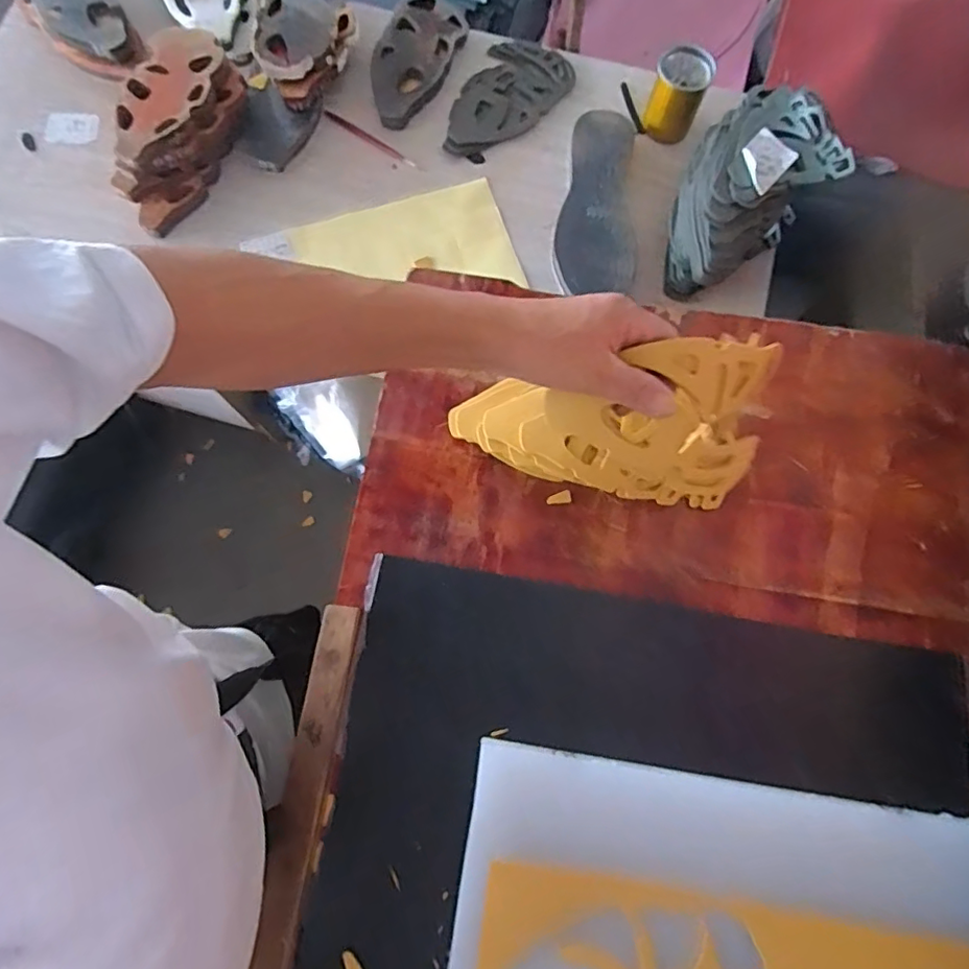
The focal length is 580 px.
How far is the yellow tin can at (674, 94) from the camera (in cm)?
81.5
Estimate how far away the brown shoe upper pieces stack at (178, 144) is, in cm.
77.9
